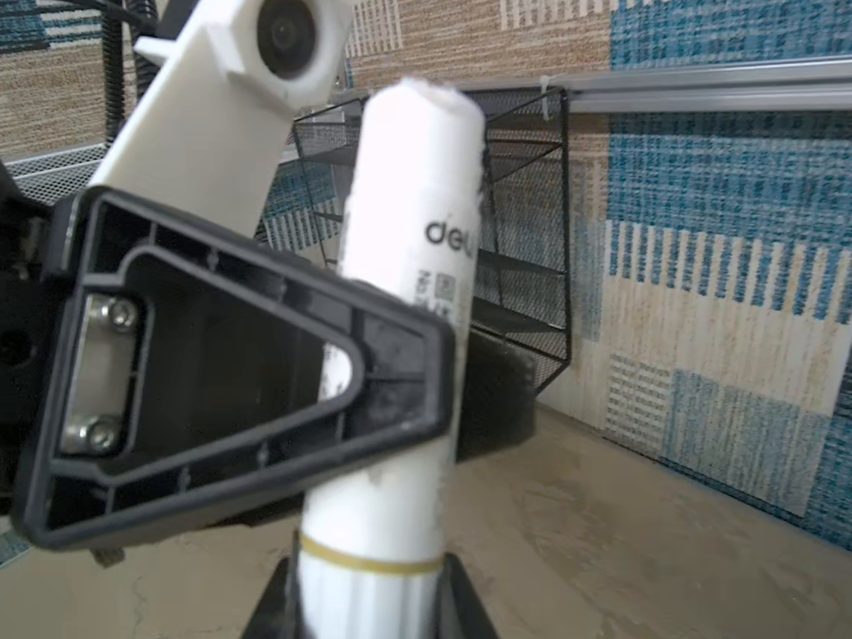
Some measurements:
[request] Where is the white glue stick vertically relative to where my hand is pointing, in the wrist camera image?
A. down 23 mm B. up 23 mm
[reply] B. up 23 mm
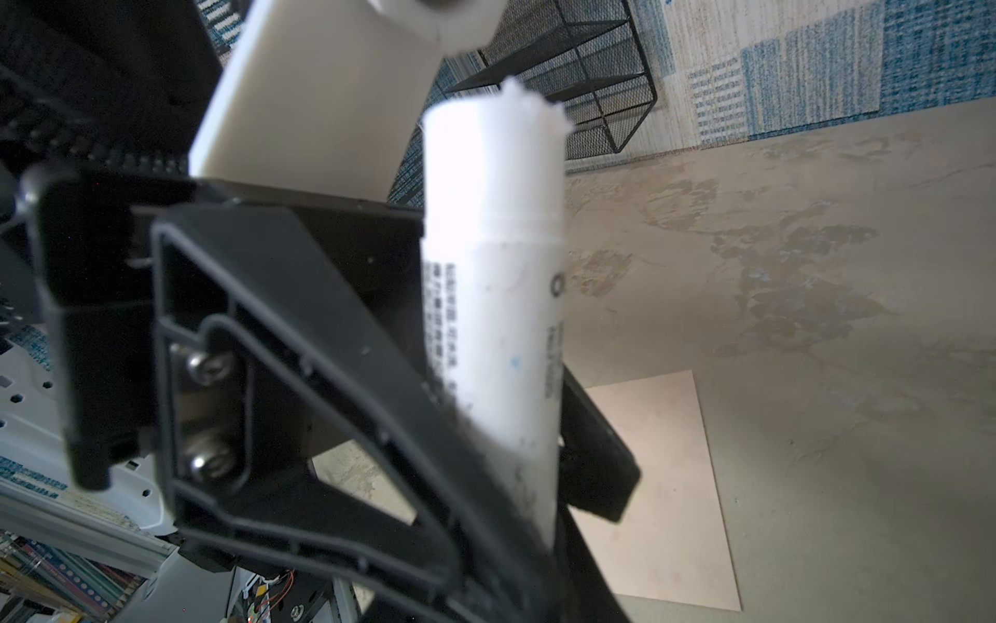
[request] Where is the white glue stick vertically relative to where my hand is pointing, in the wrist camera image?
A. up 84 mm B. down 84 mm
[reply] A. up 84 mm
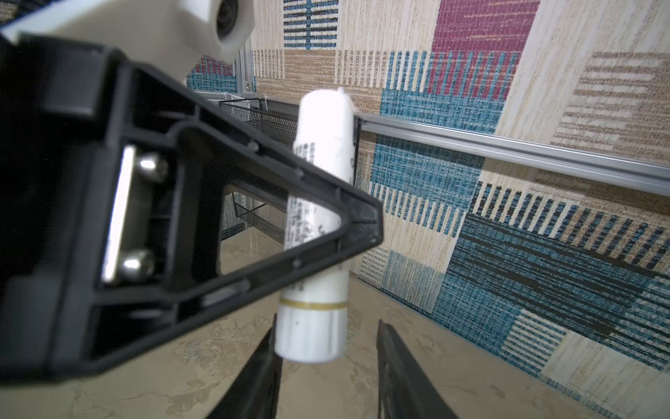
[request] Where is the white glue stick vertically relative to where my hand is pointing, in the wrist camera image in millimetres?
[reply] Up 19 mm
